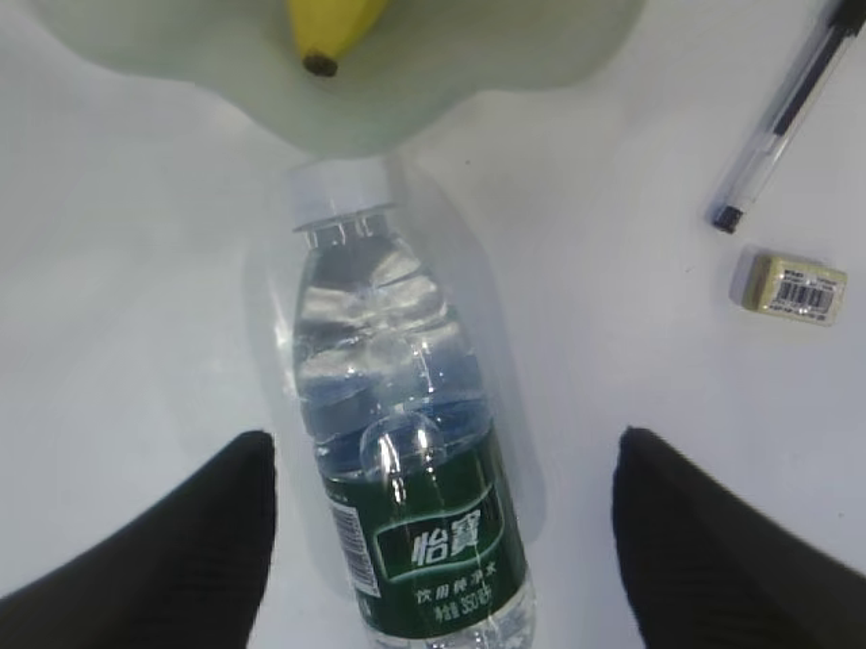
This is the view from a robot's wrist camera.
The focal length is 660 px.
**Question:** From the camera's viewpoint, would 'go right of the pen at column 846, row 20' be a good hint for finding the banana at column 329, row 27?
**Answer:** no

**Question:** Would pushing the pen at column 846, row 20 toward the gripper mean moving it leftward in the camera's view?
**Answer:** yes

